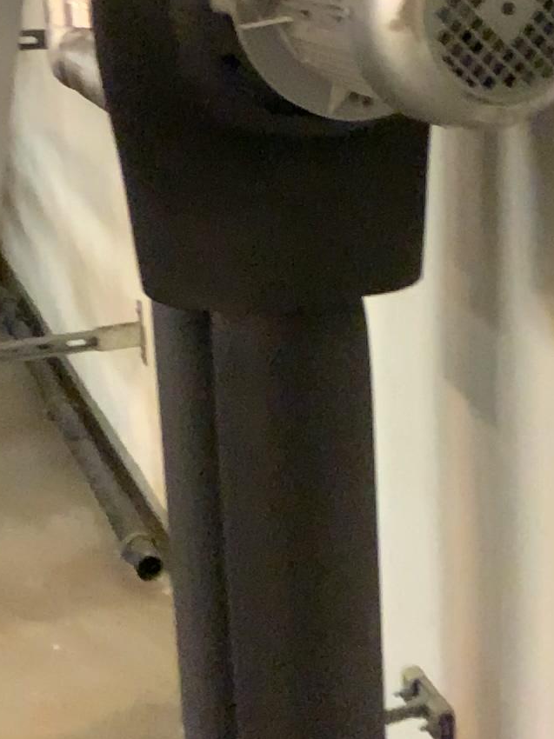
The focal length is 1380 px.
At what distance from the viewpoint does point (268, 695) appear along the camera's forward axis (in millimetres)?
1401

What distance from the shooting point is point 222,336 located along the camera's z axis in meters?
1.24

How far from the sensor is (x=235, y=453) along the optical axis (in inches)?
51.8

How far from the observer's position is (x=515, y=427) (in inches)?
58.6

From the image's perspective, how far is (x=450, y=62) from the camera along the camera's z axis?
826mm

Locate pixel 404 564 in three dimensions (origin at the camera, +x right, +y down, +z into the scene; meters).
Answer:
(0.17, 0.26, 1.87)

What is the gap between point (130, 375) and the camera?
3532 mm

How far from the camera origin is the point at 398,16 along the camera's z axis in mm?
801

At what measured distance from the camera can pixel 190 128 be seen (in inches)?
44.9

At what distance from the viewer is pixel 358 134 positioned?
114cm
